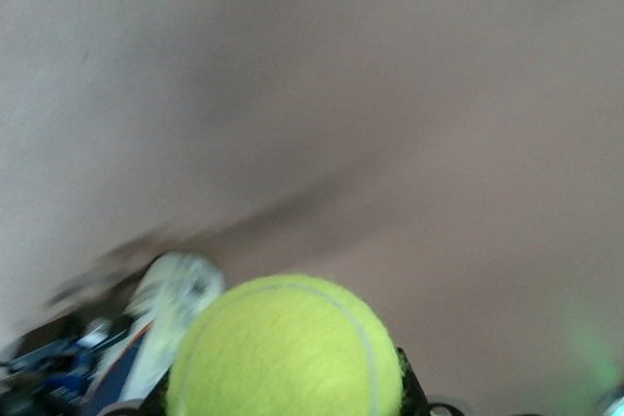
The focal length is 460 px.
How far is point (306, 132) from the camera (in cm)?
33.2
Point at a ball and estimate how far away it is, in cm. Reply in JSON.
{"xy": [283, 376], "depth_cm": 11.0}
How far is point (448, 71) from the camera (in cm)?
30.1
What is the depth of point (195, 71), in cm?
30.3
